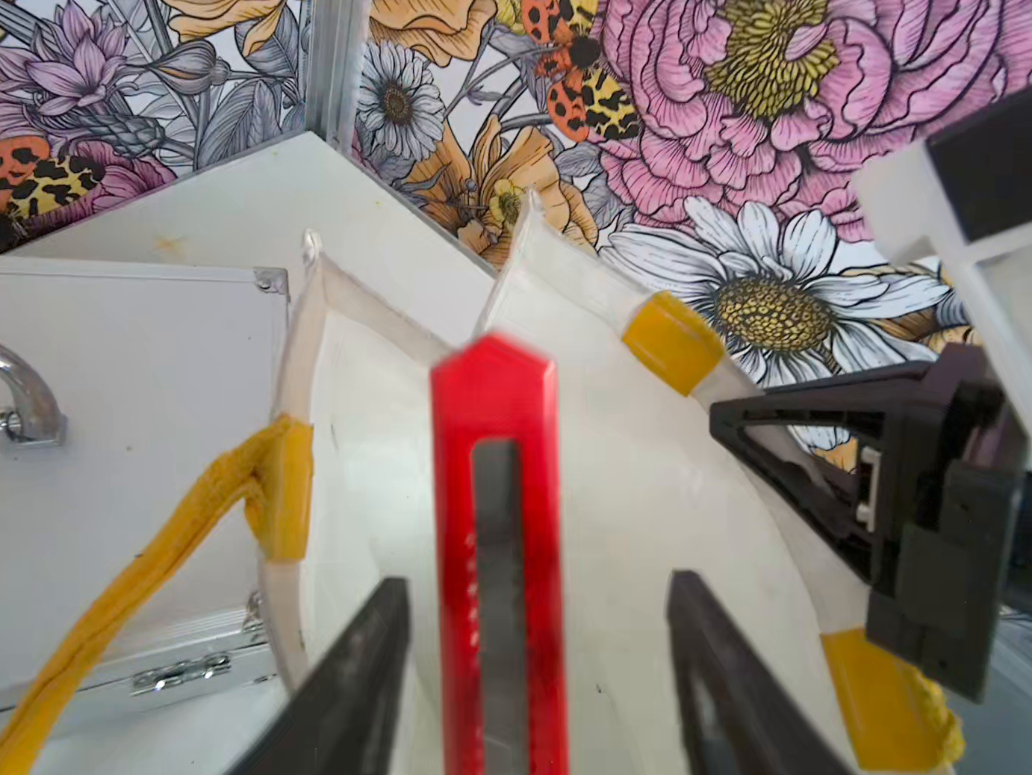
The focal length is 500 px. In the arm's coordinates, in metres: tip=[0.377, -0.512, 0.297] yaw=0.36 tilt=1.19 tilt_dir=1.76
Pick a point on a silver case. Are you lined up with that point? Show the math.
Silver case: at (36, 457)
Where the gripper would land if lowered vertically: (544, 607)
Gap right in the image ≈ -0.143 m
Gap up in the image ≈ 0.059 m
Image right, in the arm's axes = (cos(yaw), sin(yaw)) = (cos(0.36), sin(0.36)) = (0.936, 0.352)
Image up, in the arm's axes = (-sin(yaw), cos(yaw)) = (-0.352, 0.936)
Move = gap right · image right + gap up · image up = -0.143 · (0.936, 0.352) + 0.059 · (-0.352, 0.936) = (-0.155, 0.005) m
Target = tip + move = (0.377, -0.512) + (-0.155, 0.005) = (0.222, -0.507) m
Length of the move = √((-0.155)² + 0.005²) = 0.155 m
Lined up (within 0.02 m)? 0.155 ≥ 0.02, so no
